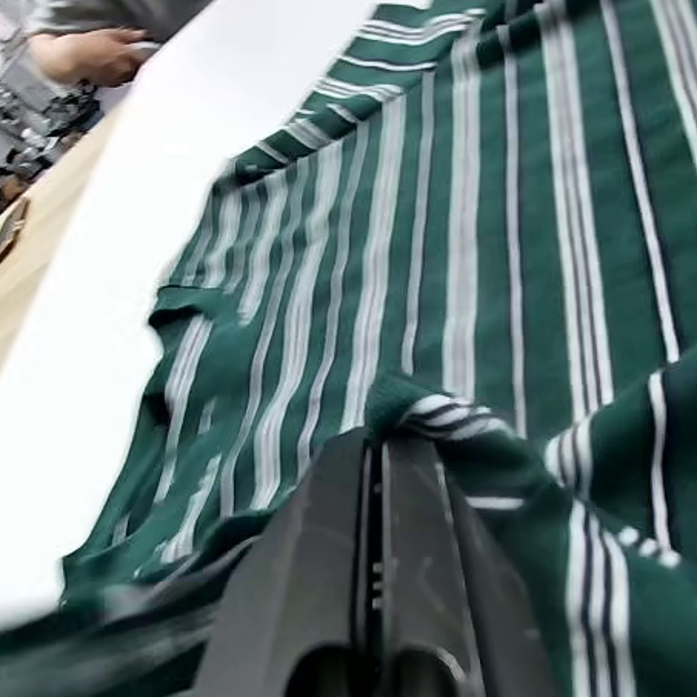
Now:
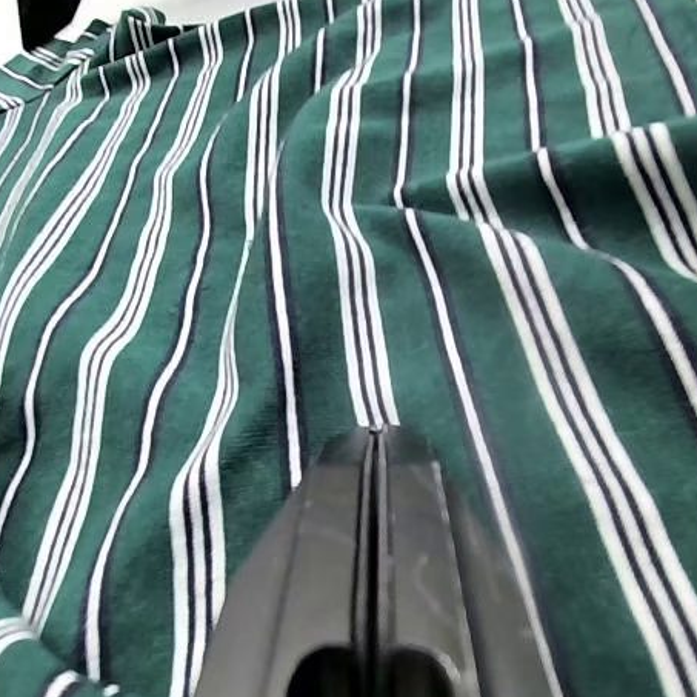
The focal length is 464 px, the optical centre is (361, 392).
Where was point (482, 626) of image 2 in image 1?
on the gripper
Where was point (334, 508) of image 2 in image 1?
on the gripper
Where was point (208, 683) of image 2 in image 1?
on the gripper
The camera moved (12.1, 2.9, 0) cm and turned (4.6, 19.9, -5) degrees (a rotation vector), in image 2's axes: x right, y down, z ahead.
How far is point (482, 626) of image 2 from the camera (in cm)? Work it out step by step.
Match in image 1: it moves with the camera, so can't triangulate
Depth: about 5.6 cm
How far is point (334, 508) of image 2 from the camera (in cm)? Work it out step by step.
Match in image 1: it moves with the camera, so can't triangulate
Depth: about 6.8 cm
